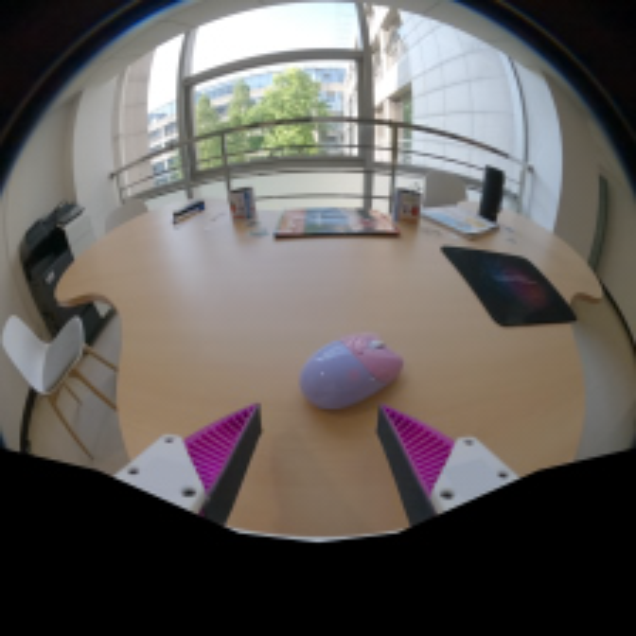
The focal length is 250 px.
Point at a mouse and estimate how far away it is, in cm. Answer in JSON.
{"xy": [344, 373], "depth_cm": 20.6}
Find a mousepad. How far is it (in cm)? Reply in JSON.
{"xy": [512, 288], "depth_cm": 35.8}
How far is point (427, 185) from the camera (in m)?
1.244
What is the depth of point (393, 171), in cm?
157.0
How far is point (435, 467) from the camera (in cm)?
8.2
